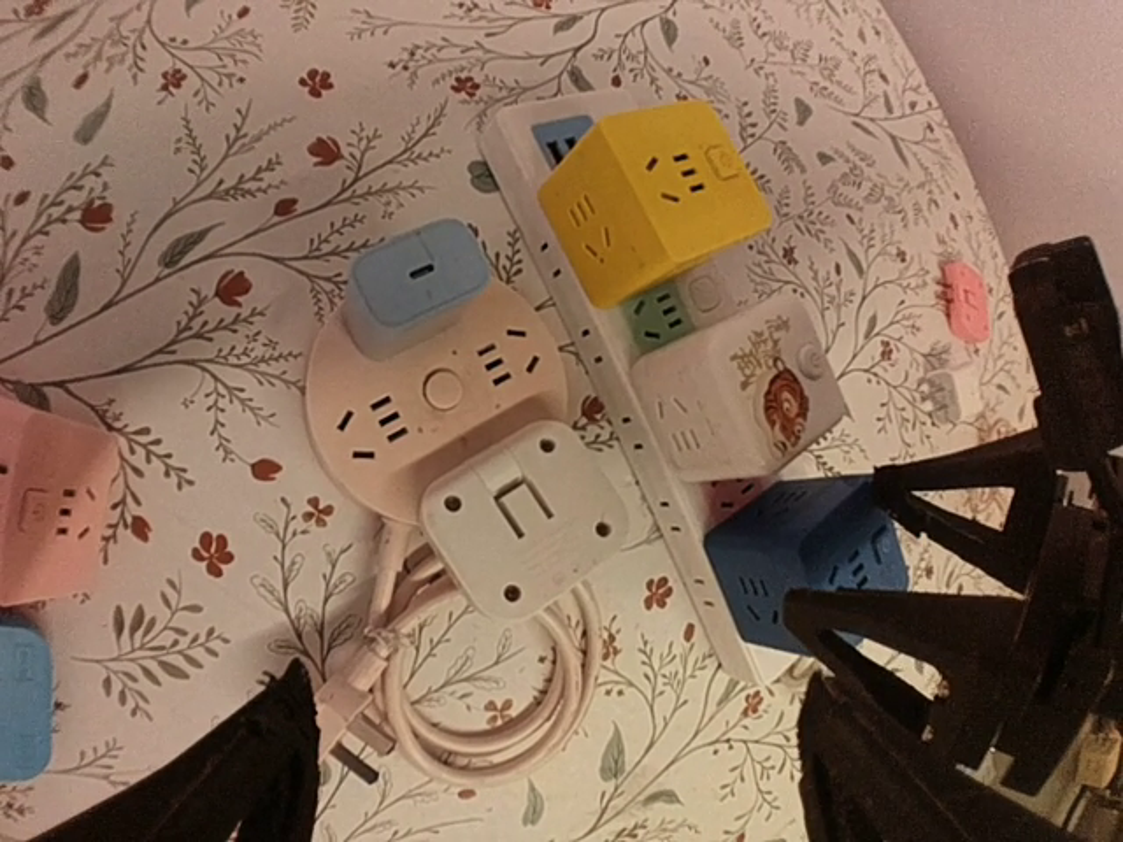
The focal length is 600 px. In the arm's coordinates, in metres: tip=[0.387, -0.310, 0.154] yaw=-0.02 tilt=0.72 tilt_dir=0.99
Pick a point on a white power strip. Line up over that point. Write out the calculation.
White power strip: pixel (599, 351)
Spot straight below the gripper: (410, 600)
Error right in the image ≈ 0.078 m
Error up in the image ≈ 0.102 m
Image right, in the arm's axes = (cos(yaw), sin(yaw)) = (cos(-0.02), sin(-0.02)) = (1.000, -0.020)
Image up, in the arm's axes = (-sin(yaw), cos(yaw)) = (0.020, 1.000)
Move = error right × image right + error up × image up = 0.078 × (1.000, -0.020) + 0.102 × (0.020, 1.000) = (0.080, 0.100) m
Target = tip + move = (0.387, -0.310) + (0.080, 0.100) = (0.467, -0.210) m
Distance to move = √(0.080² + 0.100²) = 0.128 m
Already lined up (within 0.02 m)? 0.128 ≥ 0.02, so no
